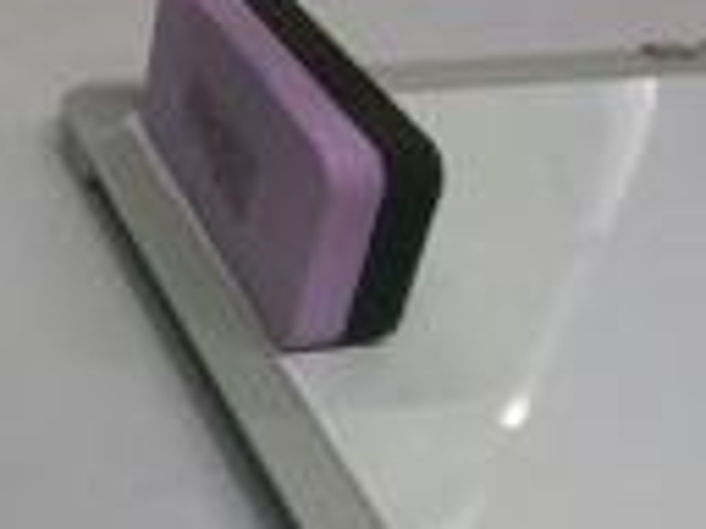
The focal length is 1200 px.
What's the range from the camera to the eraser @ x=289, y=157?
(A) 18.5 in
(B) 5.8 in
(C) 10.4 in
Answer: (C) 10.4 in
Which is farther away in this picture, the surface at x=41, y=123 or the surface at x=256, y=239?
(A) the surface at x=41, y=123
(B) the surface at x=256, y=239
Answer: (A) the surface at x=41, y=123
i need the depth for the surface at x=388, y=322
(A) 18.0 in
(B) 10.9 in
(C) 29.8 in
Answer: (B) 10.9 in
How far into the scene is the surface at x=631, y=90, counting from the camera?
(A) 10.8 in
(B) 16.8 in
Answer: (B) 16.8 in
At what distance from the camera does the surface at x=102, y=101 appear?
(A) 13.7 in
(B) 6.7 in
Answer: (A) 13.7 in
For the surface at x=41, y=454 and the surface at x=482, y=129, which is farther from the camera?
(A) the surface at x=482, y=129
(B) the surface at x=41, y=454
Answer: (A) the surface at x=482, y=129
